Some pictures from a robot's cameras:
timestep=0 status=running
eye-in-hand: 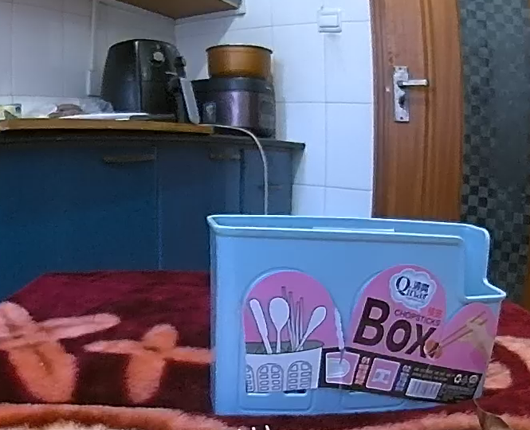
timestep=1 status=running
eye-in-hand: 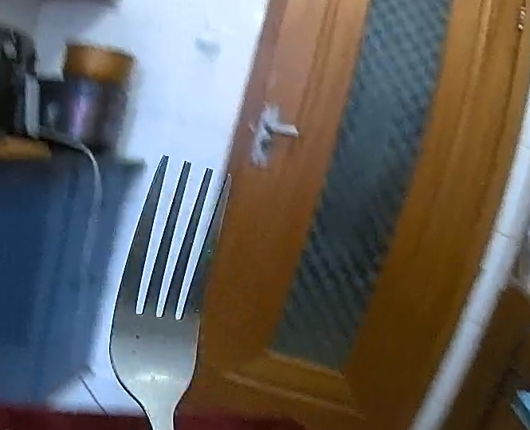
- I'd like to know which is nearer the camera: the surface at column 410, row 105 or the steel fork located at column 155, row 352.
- the steel fork located at column 155, row 352
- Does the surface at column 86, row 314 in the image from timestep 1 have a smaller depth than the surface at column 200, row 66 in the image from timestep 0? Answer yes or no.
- yes
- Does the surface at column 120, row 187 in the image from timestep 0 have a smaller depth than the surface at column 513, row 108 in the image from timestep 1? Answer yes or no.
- yes
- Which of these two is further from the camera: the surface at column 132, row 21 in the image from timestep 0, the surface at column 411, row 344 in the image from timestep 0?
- the surface at column 132, row 21 in the image from timestep 0
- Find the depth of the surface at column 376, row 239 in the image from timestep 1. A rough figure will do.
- 147 cm
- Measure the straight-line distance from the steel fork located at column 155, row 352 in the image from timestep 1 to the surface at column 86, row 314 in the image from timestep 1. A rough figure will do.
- 147 cm
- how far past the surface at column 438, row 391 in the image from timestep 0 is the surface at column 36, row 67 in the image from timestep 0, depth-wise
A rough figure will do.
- 102 cm
